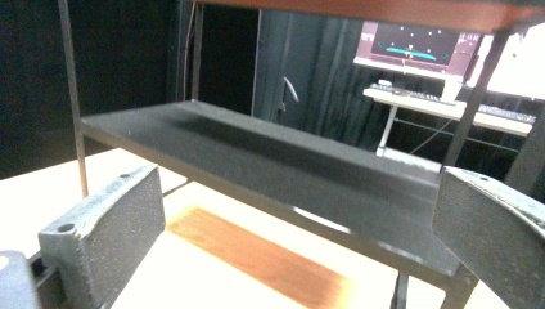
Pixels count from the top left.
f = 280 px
Q: Camera-wise, the spot at pixel (513, 119) or the spot at pixel (458, 37), which is closer?
A: the spot at pixel (513, 119)
Q: the depth at the spot at pixel (144, 58)? A rough figure will do.
A: approx. 107 cm
Q: The spot at pixel (426, 61): less than 70 cm from camera? (Y/N)
A: N
Q: Compare the spot at pixel (130, 37) with the spot at pixel (294, 124): which one is closer to the camera?
A: the spot at pixel (130, 37)
Q: What distance is the spot at pixel (140, 16) from the camera at? A rough figure will do.
A: approx. 102 cm
Q: Please compute the straight-line distance between the spot at pixel (426, 61) and the spot at pixel (294, 124). A rough figure will do.
A: approx. 96 cm
